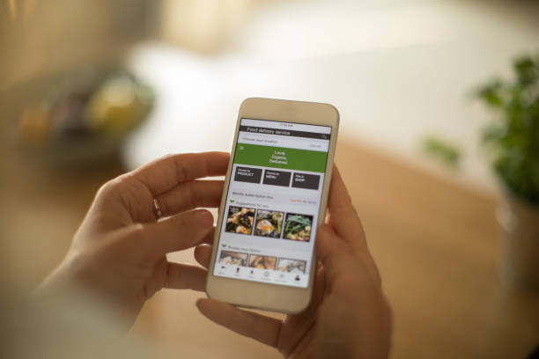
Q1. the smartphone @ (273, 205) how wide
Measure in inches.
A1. It measures about 2.6in.

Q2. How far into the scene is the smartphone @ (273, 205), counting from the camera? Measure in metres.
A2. The depth is 0.436m.

